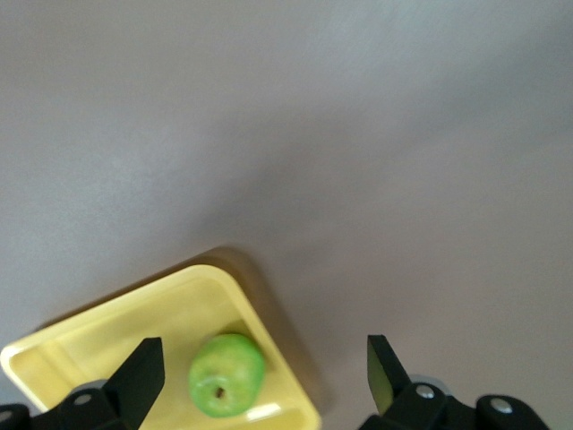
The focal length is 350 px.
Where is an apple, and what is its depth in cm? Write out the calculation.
Pixel: (227, 366)
Edge pixels: (189, 375), (263, 375)
Size in pixels = 263 - 189 = 74 px
Actual size ≈ 7.7 cm
Distance = focal length * actual size / size in pixels = 350 * 7.7 / 74 = 36.4 cm
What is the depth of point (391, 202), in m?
0.329
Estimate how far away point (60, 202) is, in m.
0.362
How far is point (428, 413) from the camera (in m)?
0.094
